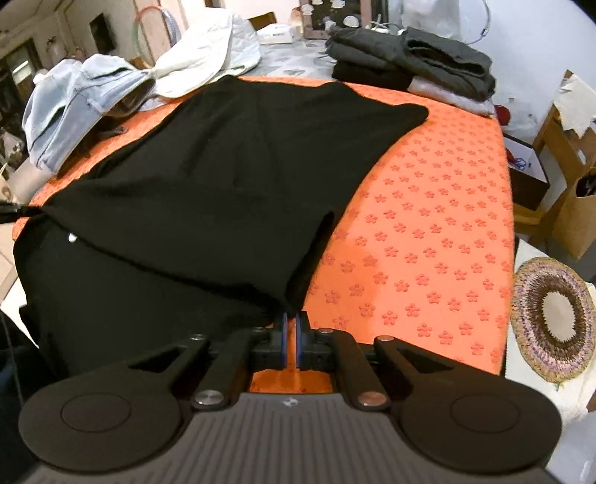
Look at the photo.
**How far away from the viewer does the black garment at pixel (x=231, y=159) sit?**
32.5 centimetres

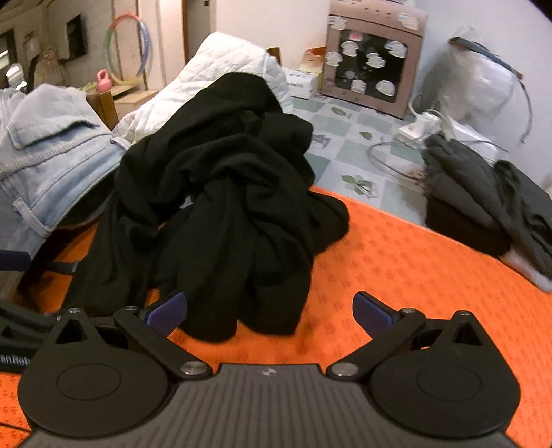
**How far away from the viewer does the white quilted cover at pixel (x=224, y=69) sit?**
37.4 centimetres

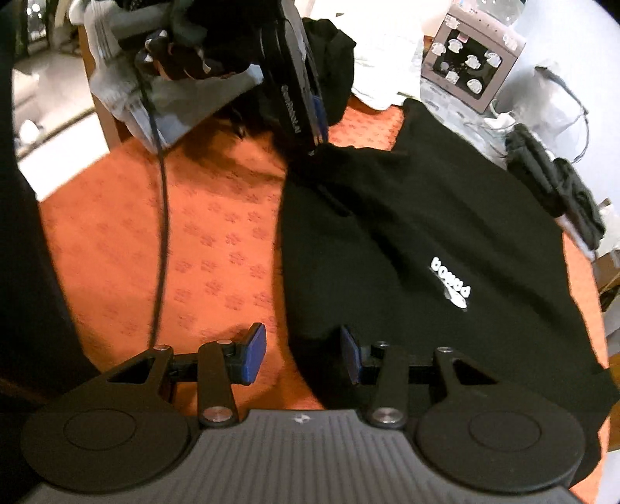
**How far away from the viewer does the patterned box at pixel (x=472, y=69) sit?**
69.4 centimetres

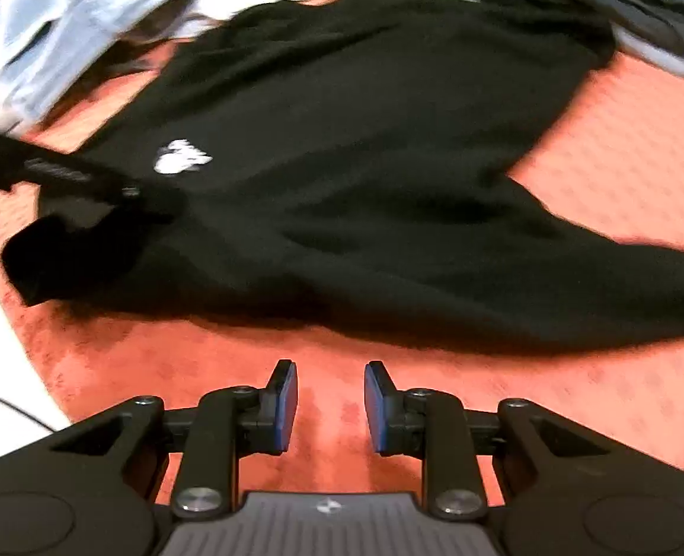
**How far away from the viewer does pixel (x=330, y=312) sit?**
23.5 centimetres

